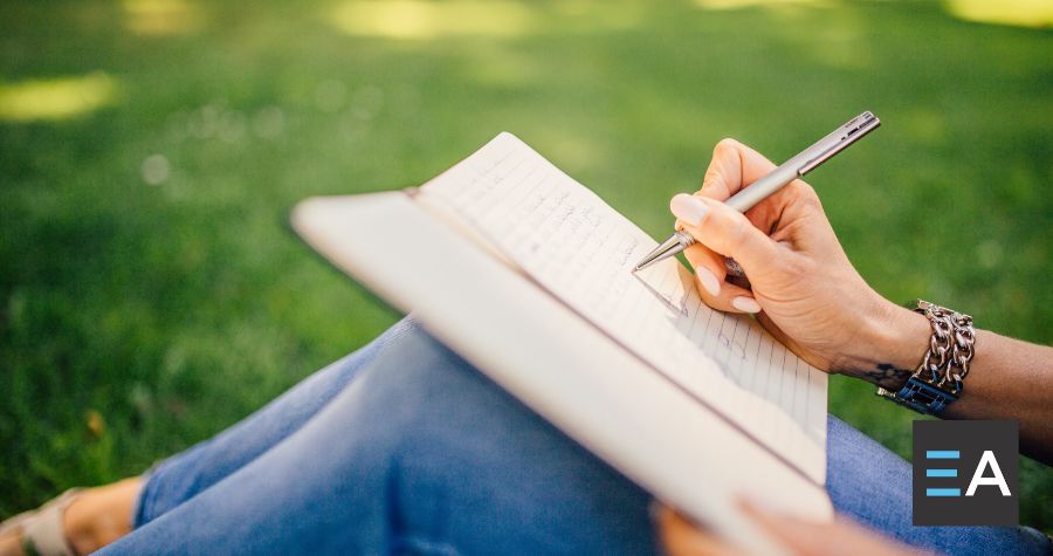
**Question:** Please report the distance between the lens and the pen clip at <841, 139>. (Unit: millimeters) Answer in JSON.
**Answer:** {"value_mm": 403}

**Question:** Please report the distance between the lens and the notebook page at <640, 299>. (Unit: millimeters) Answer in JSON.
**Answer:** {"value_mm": 356}

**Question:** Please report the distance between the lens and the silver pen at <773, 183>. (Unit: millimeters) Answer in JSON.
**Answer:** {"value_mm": 403}

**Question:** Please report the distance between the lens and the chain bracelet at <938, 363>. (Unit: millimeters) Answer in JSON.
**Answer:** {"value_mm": 389}

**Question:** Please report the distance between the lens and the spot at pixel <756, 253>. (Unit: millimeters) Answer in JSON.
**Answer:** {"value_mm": 371}

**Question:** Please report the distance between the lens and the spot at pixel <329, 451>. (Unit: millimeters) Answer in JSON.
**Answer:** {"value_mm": 332}

